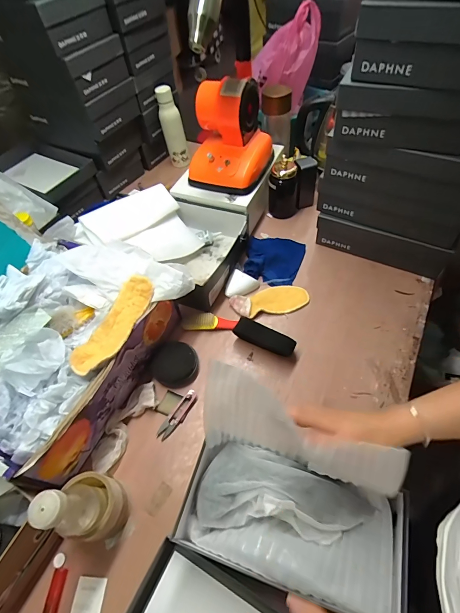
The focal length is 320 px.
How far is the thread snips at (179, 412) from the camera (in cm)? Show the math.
Edge pixels: (194, 390), (156, 438)
Real size ≈ 11.6 cm
Size in the image = √((194 − 156)² + (438 − 390)²) = 61 px
Distance from the camera = focal length × real size / size in the image = 320 × 11.6 / 61 = 60.9 cm
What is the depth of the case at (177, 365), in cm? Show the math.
Edge pixels: (150, 365), (199, 365)
Real size ≈ 10.1 cm
Size in the image = 199 − 150 = 49 px
Distance from the camera = focal length × real size / size in the image = 320 × 10.1 / 49 = 66.0 cm
